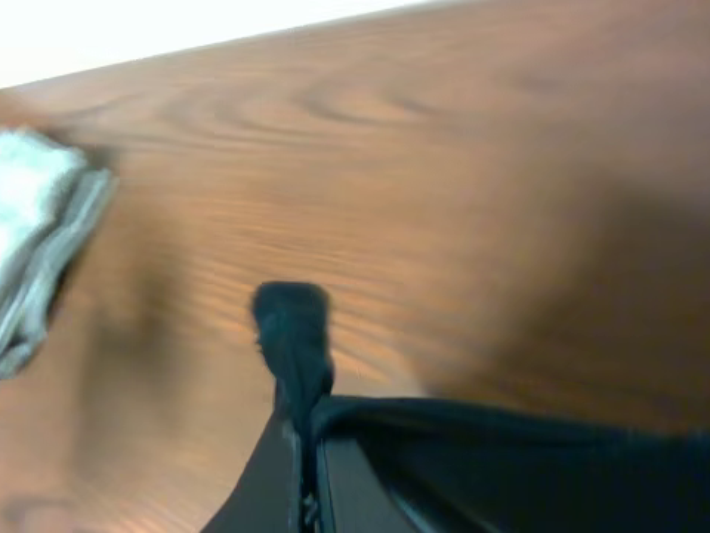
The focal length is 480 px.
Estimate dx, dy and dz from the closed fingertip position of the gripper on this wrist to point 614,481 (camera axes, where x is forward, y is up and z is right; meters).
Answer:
(0.160, -0.074, 0.140)

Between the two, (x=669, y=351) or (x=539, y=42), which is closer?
(x=669, y=351)

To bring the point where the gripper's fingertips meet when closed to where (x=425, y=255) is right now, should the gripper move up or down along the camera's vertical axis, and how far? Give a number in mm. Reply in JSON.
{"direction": "up", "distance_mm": 43}

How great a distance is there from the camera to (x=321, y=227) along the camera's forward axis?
41.4cm

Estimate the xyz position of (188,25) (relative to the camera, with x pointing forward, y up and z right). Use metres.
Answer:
(0.551, 0.287, -0.198)

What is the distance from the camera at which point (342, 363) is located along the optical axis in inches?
14.35

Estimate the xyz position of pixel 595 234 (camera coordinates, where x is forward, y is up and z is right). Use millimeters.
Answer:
(324, 20, 153)

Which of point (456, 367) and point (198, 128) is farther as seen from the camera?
point (198, 128)

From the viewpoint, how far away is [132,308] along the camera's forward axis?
47.8cm

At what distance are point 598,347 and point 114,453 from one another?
40.8cm

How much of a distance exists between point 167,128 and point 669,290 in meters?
0.513

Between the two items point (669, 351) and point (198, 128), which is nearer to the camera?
point (669, 351)

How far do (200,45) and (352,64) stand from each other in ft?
0.786

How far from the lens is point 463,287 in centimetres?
34.7

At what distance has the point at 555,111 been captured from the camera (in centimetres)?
36.3

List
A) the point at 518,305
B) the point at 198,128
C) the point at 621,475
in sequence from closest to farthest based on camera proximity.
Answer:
1. the point at 621,475
2. the point at 518,305
3. the point at 198,128

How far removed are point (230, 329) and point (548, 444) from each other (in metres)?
0.263

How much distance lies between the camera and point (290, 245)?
16.59 inches

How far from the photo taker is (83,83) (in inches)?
26.86

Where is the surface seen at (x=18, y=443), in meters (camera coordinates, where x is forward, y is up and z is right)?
(0.484, -0.193, -0.366)

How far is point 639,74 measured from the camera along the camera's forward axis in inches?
13.65

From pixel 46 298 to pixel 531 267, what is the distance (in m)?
0.502

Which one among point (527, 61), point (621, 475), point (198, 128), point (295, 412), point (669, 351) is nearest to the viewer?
point (295, 412)

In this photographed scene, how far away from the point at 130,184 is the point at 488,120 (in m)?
0.407

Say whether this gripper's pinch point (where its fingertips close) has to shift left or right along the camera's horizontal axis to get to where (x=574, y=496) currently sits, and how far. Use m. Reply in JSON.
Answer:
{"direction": "right", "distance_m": 0.121}

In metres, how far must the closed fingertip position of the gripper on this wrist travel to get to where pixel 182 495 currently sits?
0.352

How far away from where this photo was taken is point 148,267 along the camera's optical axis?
1.601ft
